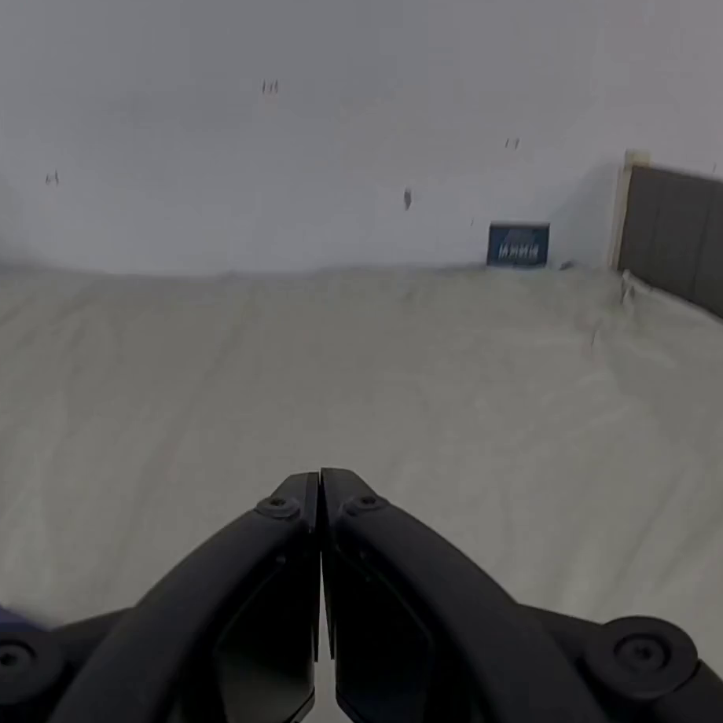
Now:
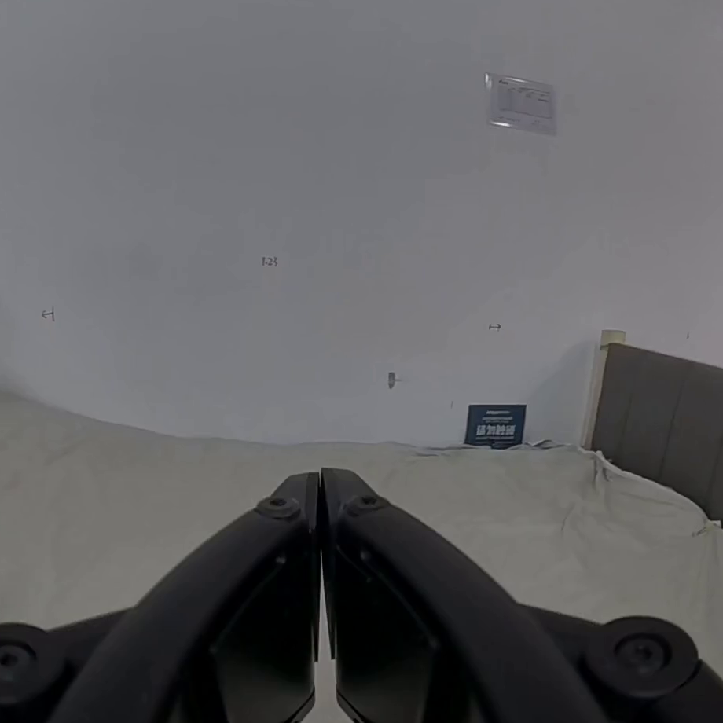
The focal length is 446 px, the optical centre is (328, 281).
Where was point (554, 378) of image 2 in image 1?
[577, 198]
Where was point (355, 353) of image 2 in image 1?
[367, 172]
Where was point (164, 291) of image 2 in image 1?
[164, 131]
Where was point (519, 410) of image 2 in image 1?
[542, 231]
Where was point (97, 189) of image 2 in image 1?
[85, 43]
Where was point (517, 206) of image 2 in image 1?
[529, 17]
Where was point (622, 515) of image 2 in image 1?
[653, 333]
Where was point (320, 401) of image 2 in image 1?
[334, 224]
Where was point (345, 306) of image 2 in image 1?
[353, 123]
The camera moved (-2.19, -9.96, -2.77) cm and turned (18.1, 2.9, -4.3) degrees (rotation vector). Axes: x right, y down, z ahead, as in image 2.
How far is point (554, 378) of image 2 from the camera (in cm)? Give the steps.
Match in image 1: (577, 198)
Lens distortion: too large to triangulate
Depth by eye ≈ 114.6 cm
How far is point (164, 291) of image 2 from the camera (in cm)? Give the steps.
Match in image 1: (164, 131)
Lens distortion: too large to triangulate
Depth by eye ≈ 112.7 cm
